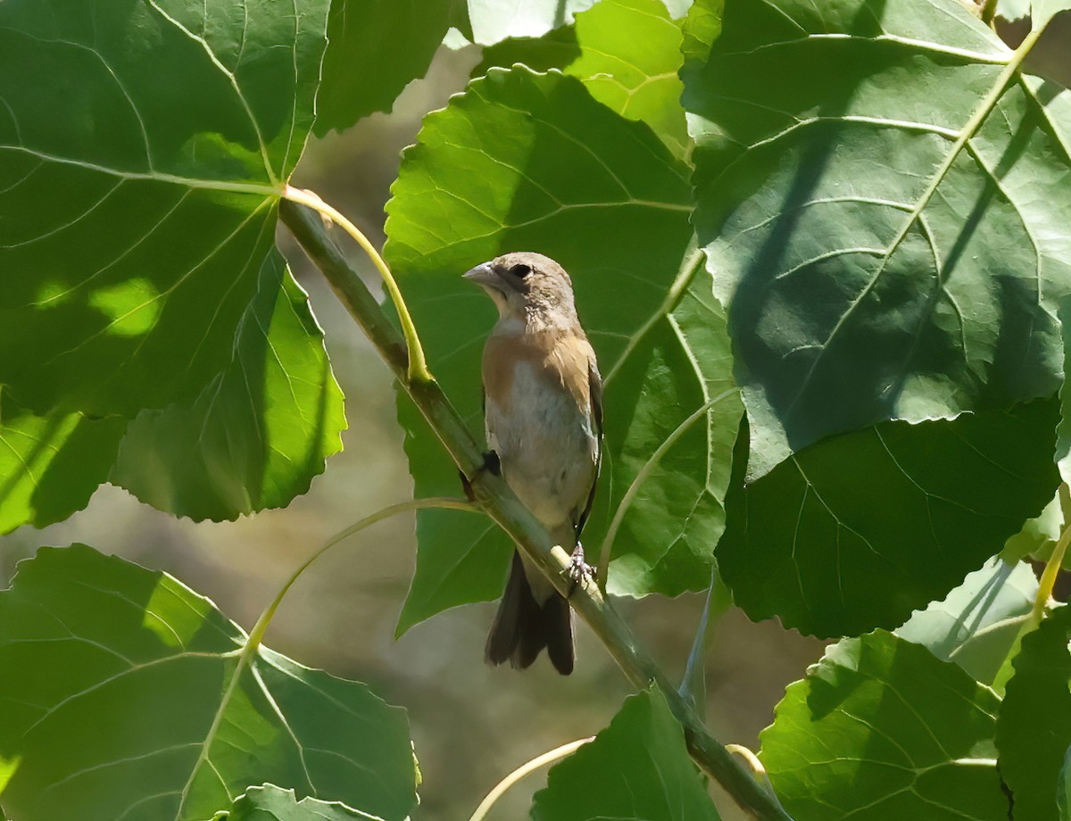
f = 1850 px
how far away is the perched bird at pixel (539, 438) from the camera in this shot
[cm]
56.5 centimeters
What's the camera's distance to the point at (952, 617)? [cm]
43.4 centimeters
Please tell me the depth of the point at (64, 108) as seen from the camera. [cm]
35.7 centimeters
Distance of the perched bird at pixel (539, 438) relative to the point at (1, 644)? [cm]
20.4 centimeters
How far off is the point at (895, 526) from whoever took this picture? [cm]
37.4 centimeters
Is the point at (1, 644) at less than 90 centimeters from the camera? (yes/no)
yes
